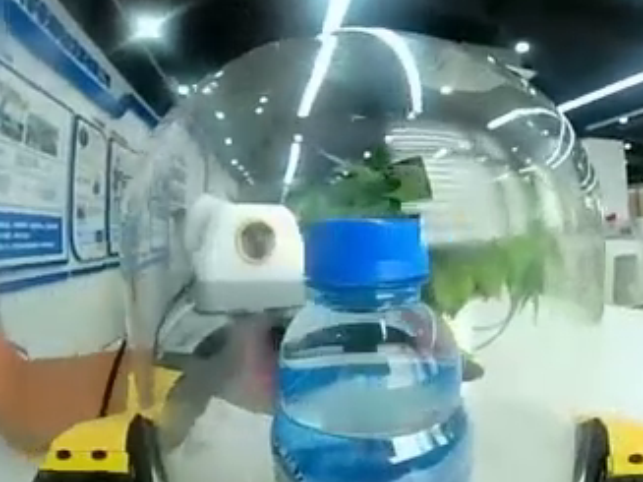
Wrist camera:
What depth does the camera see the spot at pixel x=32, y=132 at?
That's 205.3cm.
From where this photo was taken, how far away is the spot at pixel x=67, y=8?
Roughly 221.9cm.
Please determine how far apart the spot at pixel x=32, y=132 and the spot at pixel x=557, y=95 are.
Roughly 492.4cm.
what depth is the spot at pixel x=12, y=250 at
Somewhere near 187.3cm.
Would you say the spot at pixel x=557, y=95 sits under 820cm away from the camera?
yes
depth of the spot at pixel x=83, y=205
It's roughly 291.4cm from the lens.
